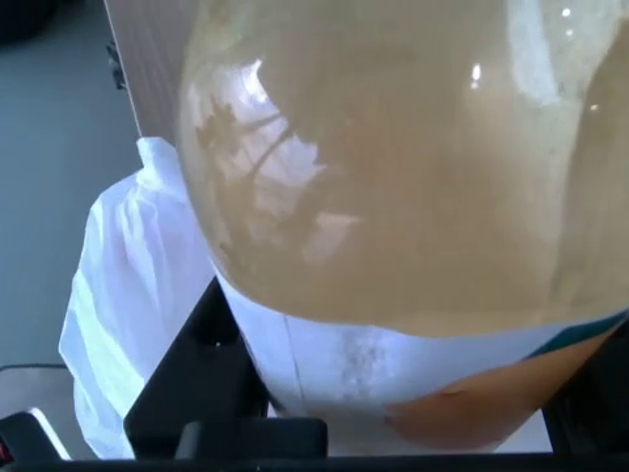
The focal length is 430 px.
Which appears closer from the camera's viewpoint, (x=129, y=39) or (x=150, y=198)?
(x=150, y=198)

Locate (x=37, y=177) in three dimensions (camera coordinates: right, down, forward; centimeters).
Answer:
(-66.5, -14.1, 108.4)

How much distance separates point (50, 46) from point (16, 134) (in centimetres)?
33.6

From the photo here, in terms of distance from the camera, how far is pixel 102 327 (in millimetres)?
147

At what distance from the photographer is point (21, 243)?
3.284 feet

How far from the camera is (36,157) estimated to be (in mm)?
1112

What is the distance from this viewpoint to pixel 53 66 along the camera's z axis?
1269mm

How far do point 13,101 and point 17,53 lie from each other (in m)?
0.20

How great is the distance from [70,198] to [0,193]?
0.16 metres

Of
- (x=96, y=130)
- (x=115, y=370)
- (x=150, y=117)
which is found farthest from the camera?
(x=96, y=130)

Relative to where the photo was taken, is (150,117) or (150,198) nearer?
(150,198)

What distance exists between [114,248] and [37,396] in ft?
1.70

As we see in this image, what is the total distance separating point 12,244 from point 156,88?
34.32 inches

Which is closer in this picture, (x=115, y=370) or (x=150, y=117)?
(x=115, y=370)

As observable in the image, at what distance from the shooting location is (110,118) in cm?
117.6

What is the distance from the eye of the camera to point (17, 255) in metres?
0.99

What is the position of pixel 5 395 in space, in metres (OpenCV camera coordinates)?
(-0.375, 0.194, 0.552)

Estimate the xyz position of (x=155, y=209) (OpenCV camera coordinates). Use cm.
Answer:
(-5.5, -1.0, 15.5)

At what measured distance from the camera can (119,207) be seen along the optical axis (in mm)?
161

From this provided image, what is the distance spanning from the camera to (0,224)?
1.02 m

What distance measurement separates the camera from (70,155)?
1116mm

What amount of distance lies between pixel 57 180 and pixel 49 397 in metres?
0.69

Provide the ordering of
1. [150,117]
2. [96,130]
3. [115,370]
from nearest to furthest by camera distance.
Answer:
[115,370] → [150,117] → [96,130]
